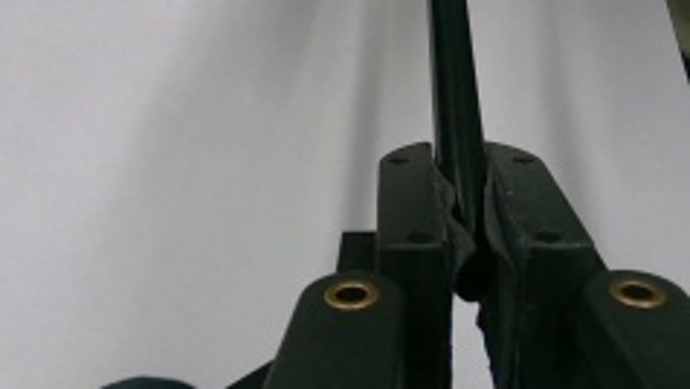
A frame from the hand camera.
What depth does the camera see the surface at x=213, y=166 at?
0.201 meters.
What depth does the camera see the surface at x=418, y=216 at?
0.091 meters.
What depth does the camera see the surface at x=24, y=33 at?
0.256 meters.
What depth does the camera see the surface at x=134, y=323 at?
0.168 meters.
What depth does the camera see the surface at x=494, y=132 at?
0.199 meters.
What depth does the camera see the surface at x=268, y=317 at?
0.165 meters.
